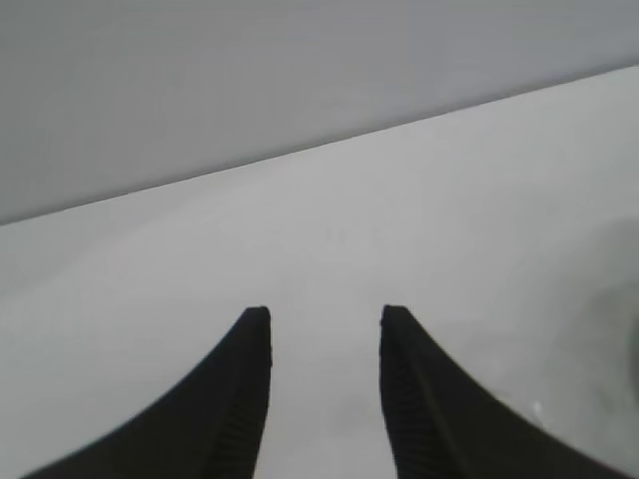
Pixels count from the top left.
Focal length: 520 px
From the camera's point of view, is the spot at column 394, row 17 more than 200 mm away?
yes
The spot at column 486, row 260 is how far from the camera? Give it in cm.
38.4 cm
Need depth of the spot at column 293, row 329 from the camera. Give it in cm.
36.5 cm
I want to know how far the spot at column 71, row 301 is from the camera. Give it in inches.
16.0 in
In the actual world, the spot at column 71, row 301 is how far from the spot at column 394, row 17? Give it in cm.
35.2 cm
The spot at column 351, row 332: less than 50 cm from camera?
yes
